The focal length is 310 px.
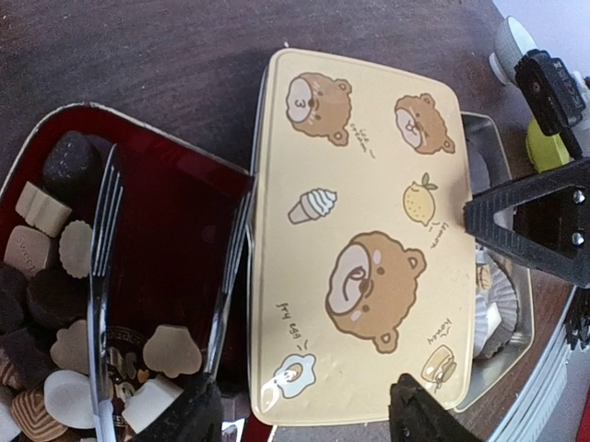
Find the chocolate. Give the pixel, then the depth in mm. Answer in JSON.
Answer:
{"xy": [55, 231], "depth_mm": 109}

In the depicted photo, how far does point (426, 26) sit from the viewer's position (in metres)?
0.270

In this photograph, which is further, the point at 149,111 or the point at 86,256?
the point at 149,111

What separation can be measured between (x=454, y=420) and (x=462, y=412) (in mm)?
227

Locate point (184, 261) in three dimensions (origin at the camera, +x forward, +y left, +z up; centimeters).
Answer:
(14.7, 5.9, -1.5)

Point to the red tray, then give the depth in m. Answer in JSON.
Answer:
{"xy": [185, 176], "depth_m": 0.151}

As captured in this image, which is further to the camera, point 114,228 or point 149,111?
point 149,111

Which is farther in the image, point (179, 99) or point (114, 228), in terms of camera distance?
point (179, 99)

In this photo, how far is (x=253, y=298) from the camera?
0.129 m

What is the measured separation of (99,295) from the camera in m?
0.109

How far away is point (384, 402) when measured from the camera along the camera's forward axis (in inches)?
5.21

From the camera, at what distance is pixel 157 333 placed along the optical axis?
0.404 ft

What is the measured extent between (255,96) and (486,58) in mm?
341

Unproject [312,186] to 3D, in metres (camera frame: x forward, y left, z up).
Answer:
(0.140, -0.005, 0.020)

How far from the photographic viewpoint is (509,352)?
0.200 meters

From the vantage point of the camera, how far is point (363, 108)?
15.0 centimetres

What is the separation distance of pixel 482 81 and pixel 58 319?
43.5 cm

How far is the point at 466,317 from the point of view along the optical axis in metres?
0.144

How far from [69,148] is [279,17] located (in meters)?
0.169
